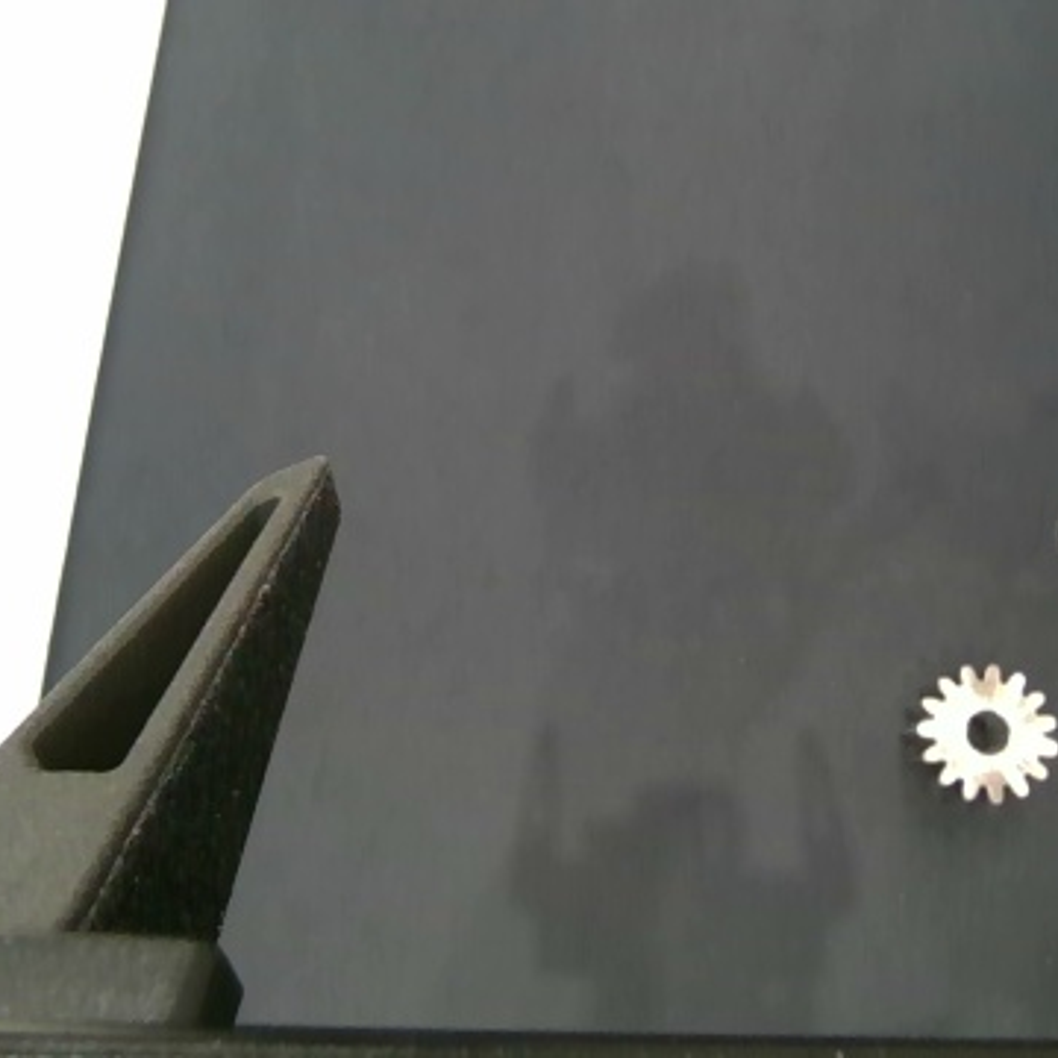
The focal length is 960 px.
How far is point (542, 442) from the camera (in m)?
0.430
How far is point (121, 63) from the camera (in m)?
0.495
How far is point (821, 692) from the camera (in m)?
0.394
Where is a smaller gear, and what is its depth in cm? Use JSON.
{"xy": [983, 730], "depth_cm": 38.7}
